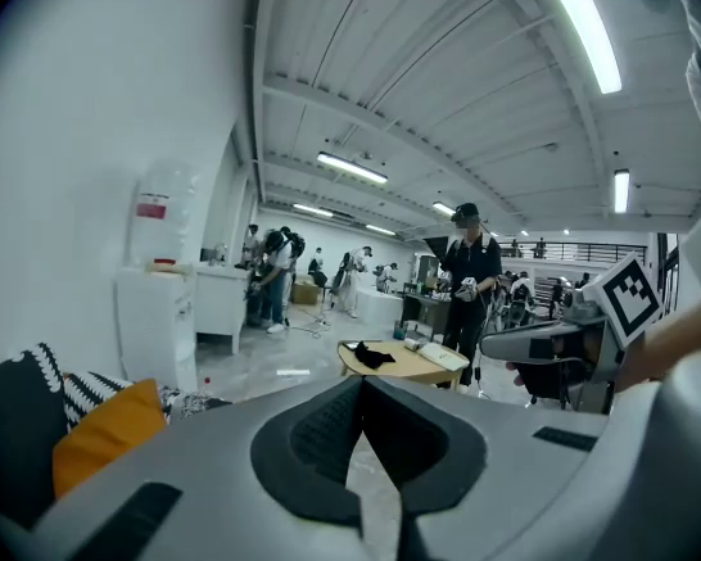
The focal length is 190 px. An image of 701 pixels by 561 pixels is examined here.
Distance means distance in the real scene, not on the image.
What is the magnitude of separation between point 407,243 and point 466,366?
400.9 cm

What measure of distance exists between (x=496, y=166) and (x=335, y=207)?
3.360 meters

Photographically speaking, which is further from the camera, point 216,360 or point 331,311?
point 331,311

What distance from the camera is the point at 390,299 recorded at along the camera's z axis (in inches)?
131.88

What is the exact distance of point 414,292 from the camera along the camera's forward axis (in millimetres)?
3503

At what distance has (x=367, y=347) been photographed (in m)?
1.281

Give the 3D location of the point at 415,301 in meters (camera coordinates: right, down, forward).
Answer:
(1.158, 0.371, 3.324)

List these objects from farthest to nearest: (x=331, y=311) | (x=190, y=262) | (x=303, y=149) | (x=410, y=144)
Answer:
(x=331, y=311) → (x=303, y=149) → (x=410, y=144) → (x=190, y=262)

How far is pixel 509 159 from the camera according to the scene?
1.887 meters

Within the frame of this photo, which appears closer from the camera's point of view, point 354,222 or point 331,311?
point 331,311

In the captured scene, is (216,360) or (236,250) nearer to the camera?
(216,360)

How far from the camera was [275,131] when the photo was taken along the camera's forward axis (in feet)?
7.523

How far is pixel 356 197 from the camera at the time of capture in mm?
4190

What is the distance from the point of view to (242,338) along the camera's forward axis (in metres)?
1.935

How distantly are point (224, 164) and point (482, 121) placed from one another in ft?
10.264

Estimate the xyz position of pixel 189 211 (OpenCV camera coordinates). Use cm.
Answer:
(-73.8, -31.3, 71.5)

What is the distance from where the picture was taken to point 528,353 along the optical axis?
136mm

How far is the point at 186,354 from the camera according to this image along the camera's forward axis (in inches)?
29.46

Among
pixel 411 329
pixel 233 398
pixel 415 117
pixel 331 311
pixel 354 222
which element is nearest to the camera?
pixel 233 398

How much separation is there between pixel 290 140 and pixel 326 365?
311.8cm

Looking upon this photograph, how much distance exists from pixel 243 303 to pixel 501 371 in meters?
3.061

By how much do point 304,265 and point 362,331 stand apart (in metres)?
2.284

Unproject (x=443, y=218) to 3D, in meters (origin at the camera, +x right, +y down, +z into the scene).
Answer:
(2.259, -1.511, 4.276)
